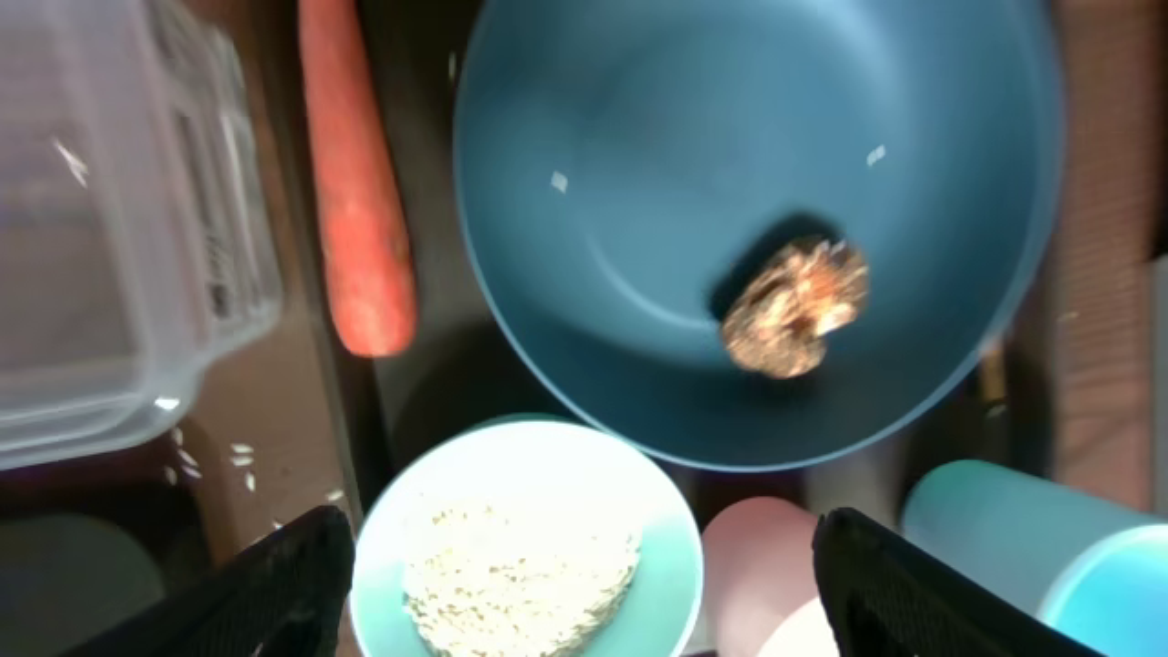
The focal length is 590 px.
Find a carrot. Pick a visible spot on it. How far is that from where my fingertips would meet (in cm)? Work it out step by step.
Where the fingertips would meet: pixel (582, 538), depth ≈ 9.5 cm
Carrot: pixel (358, 203), depth ≈ 19.4 cm
Ahead = object depth − fingertip depth = 19.4 − 9.5 = 9.9 cm
Right of the fingertips ≈ -7.4 cm
Down from the fingertips ≈ -7.5 cm
Total distance = √(ahead² + right² + down²) = √(9.9² + (-7.4)² + (-7.5)²) = 14.5 cm
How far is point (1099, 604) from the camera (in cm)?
22.7
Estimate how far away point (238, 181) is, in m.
0.19
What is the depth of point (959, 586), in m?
0.07
